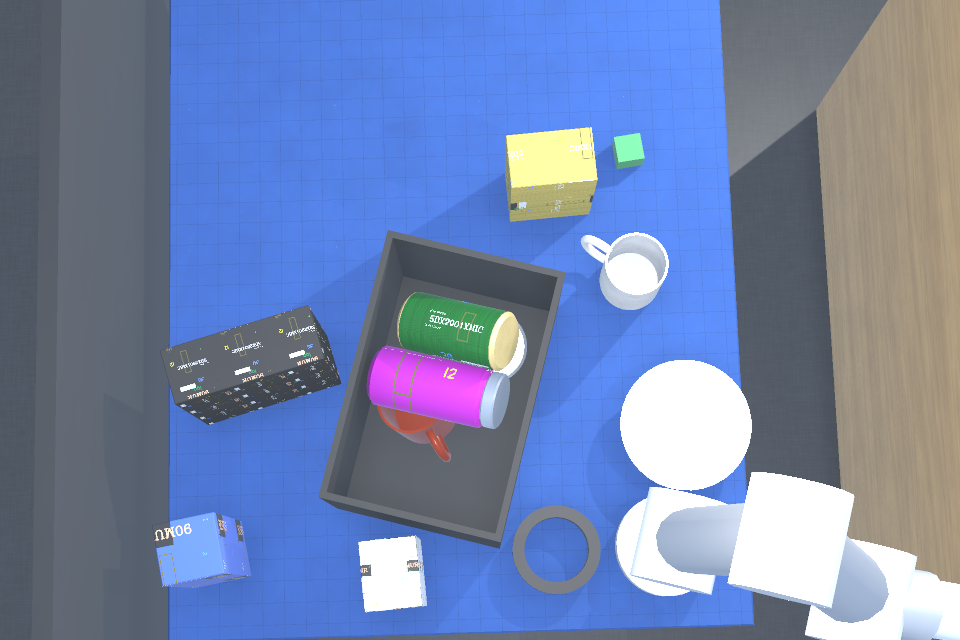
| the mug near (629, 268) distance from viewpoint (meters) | 2.02 |
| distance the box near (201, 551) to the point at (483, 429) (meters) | 0.39 |
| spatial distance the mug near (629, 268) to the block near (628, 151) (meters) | 0.14 |
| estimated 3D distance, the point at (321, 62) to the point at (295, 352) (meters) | 0.45 |
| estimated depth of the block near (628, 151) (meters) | 2.02 |
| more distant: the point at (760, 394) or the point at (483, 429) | point at (760, 394) |
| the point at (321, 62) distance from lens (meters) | 2.07 |
